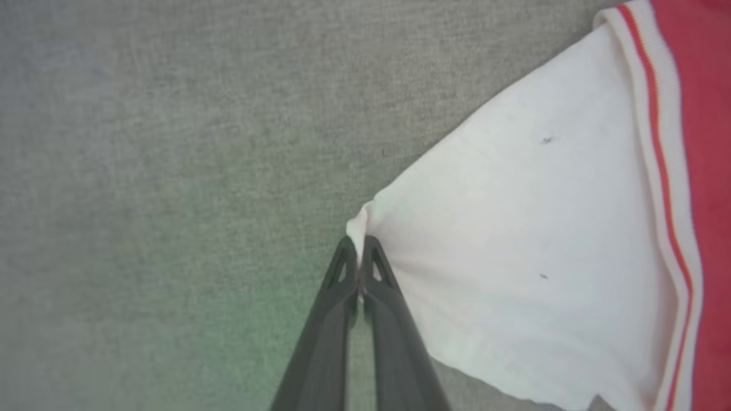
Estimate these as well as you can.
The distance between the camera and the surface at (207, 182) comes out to 9.7 cm.
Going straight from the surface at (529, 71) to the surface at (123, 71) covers 13.9 cm.
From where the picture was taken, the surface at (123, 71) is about 9.3 cm away.
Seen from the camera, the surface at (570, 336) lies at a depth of 10.4 cm.
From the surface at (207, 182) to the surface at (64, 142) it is 5.5 cm.
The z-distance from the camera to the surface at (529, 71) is 9.2 cm.
